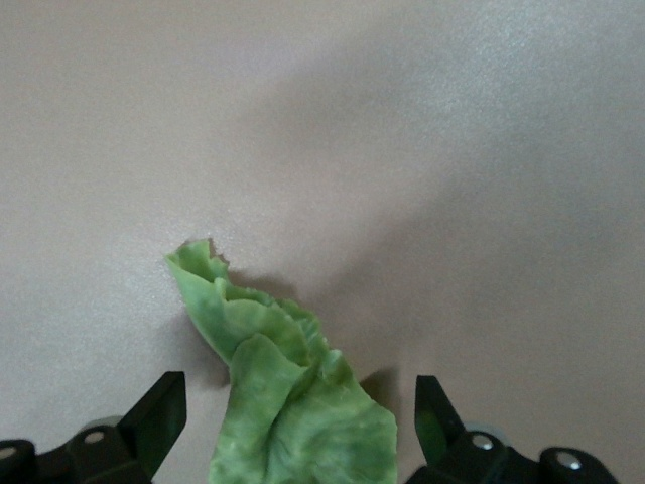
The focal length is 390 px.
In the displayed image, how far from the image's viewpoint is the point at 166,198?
0.154 metres

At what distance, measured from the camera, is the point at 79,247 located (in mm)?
156

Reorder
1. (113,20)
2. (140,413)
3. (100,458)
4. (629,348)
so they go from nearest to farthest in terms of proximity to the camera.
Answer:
(100,458)
(140,413)
(113,20)
(629,348)

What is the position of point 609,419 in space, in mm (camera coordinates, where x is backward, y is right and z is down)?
(-173, 127, 77)

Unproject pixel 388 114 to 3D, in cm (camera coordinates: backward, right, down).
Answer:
(-15.3, 2.5, -5.2)

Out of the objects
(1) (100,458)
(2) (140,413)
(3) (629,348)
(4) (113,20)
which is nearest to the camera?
(1) (100,458)

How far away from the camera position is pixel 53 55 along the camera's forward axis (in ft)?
0.481

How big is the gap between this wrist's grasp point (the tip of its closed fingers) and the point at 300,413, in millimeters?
16

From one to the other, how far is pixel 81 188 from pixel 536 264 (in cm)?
18.8

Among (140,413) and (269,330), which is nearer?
(140,413)

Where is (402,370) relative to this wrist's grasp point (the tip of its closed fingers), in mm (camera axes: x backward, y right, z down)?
(-3, 43, -9)

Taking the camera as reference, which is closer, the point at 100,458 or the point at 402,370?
the point at 100,458

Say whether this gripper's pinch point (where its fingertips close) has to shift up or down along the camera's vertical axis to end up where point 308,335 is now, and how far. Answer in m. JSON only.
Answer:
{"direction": "up", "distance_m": 0.027}

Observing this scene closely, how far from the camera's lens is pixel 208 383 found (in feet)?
0.543

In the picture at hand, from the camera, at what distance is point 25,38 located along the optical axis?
14.6 centimetres

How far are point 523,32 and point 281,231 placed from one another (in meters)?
0.122

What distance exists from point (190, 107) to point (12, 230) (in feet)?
0.285

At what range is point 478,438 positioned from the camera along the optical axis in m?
0.105

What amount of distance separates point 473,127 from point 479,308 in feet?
0.243

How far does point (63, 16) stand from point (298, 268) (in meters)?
0.129

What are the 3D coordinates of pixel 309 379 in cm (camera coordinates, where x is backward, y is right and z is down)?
(-15.0, -0.6, 5.1)

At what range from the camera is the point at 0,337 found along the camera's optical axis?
0.160 m

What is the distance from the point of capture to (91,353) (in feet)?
0.530

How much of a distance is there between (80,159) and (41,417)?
11.0 cm

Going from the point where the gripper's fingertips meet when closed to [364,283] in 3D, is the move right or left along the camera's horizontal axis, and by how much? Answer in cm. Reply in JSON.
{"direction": "right", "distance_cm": 2.6}

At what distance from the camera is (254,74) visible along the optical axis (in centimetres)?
14.9
